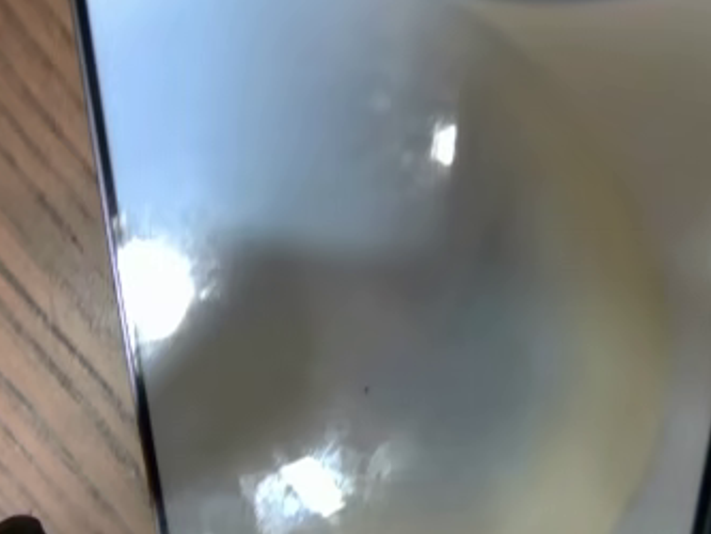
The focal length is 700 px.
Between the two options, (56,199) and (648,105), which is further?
(56,199)

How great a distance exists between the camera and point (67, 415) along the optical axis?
0.11 metres

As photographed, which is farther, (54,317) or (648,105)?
(54,317)

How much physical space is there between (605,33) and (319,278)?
41 millimetres

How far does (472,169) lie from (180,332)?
42 millimetres

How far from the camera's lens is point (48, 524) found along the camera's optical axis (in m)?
0.12

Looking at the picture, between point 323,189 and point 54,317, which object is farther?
point 54,317

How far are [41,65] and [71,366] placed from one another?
43mm

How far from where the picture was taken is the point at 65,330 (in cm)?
10.5

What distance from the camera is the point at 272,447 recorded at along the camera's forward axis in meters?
0.09

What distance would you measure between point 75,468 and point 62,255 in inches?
1.45

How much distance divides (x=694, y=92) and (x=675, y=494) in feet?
0.16

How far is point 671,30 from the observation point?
71 mm

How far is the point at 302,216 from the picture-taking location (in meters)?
0.08

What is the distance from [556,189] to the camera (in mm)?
77

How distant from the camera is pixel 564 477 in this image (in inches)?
3.41

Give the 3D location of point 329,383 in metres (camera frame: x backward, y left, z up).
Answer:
(-0.088, 0.003, -0.015)

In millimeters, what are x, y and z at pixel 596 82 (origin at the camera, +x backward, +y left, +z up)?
(-73, -25, 19)

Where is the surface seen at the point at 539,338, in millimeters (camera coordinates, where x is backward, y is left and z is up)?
(-82, -22, -9)

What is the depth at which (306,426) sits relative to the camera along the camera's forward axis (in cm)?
9.0

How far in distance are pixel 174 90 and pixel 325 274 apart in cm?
2.7
